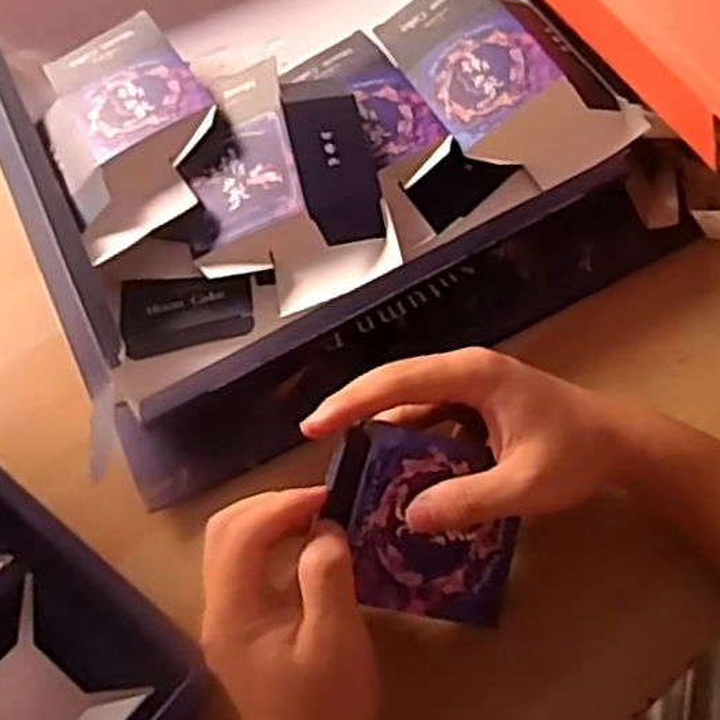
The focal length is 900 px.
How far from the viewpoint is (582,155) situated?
604 millimetres

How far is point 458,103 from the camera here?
58.8 centimetres

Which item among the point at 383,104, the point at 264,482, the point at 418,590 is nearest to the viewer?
the point at 418,590

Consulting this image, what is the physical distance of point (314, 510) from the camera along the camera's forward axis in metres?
0.44

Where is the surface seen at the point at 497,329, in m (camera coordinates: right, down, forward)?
(0.090, -0.020, 0.577)

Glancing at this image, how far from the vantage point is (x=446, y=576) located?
1.469ft

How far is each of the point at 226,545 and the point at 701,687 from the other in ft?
1.43

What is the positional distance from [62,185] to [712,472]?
0.44 m

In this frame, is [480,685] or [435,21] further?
[435,21]

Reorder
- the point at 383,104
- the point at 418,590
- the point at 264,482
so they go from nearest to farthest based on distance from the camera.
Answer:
the point at 418,590 < the point at 264,482 < the point at 383,104

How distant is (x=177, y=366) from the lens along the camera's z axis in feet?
1.86

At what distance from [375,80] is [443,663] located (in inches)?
14.93

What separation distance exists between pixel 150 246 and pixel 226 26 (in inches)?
9.60

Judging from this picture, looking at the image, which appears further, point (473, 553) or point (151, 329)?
point (151, 329)

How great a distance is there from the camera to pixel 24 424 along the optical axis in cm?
59.8

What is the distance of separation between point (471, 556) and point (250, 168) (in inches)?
11.35

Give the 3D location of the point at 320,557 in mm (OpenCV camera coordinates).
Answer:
(-16, 87, 422)

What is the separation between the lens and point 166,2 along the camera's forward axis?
2.415ft

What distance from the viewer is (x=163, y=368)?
565mm

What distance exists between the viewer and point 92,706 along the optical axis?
0.48 meters

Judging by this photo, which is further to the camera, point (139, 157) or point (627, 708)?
point (139, 157)

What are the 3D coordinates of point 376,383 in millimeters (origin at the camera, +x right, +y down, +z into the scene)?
(9, 10, 443)

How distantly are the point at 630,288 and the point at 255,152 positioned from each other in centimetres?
26.1
